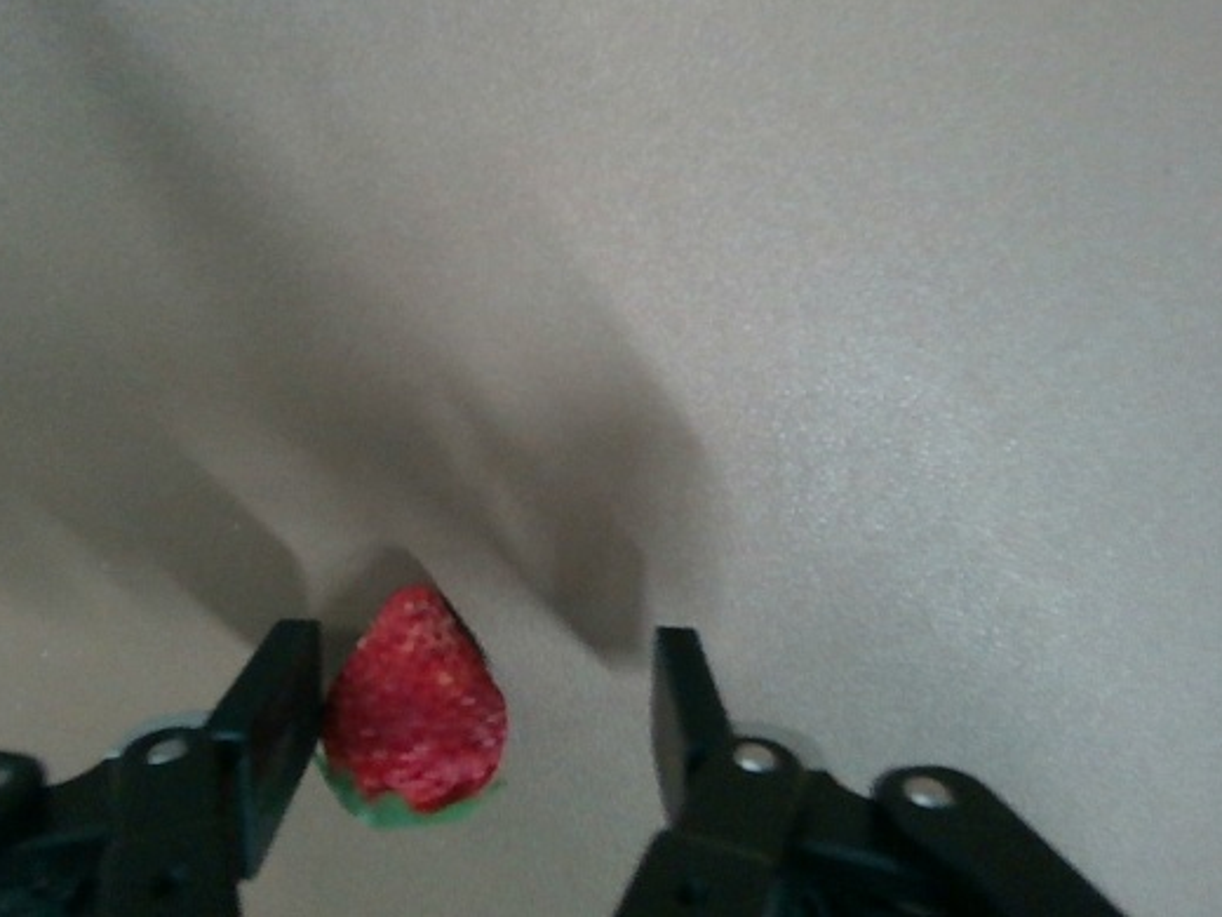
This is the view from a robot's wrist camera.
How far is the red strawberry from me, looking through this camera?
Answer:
14.6 cm
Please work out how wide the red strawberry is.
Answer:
3.1 cm
